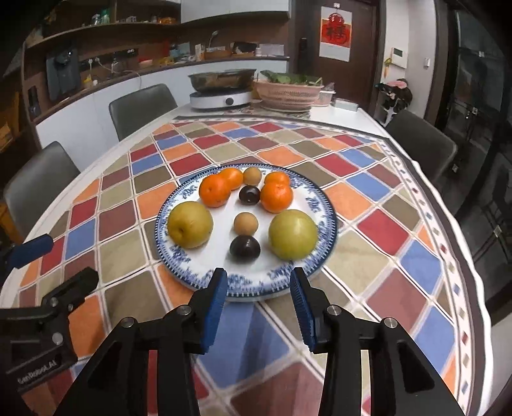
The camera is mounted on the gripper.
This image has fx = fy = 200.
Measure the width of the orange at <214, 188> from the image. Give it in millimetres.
About 38 millimetres.
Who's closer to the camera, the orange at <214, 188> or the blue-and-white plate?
The blue-and-white plate.
